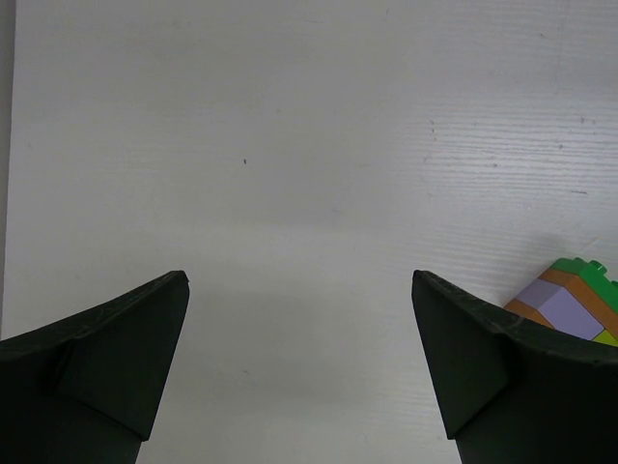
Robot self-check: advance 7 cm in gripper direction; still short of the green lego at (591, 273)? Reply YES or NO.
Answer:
NO
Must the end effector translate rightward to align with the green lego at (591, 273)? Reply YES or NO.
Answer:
YES
